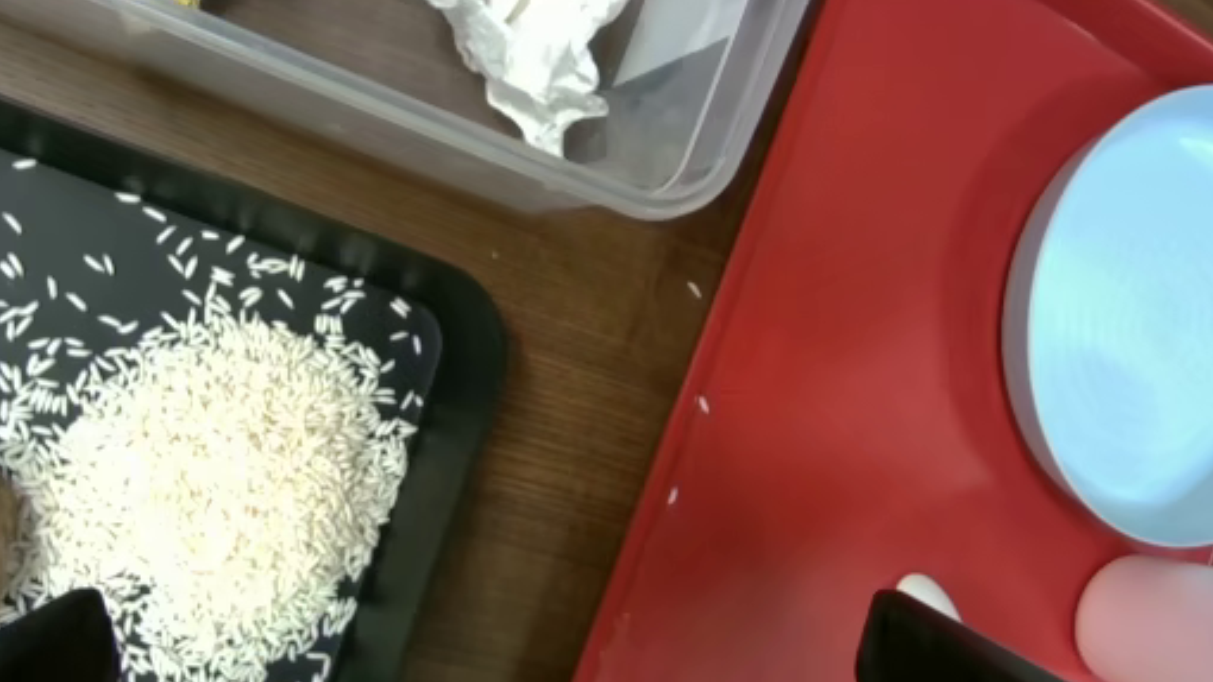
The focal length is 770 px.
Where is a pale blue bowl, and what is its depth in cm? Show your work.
Pixel: (1128, 293)
Edge pixels: (1127, 120), (1127, 533)
Size in the image = 533 − 120 = 413 px
True size ≈ 16.7 cm
Distance = focal length × true size / size in the image = 770 × 16.7 / 413 = 31.1 cm
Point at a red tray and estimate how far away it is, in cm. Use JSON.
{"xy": [855, 476], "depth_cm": 29.4}
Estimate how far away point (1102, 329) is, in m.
0.316
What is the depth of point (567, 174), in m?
0.155
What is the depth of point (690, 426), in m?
0.275
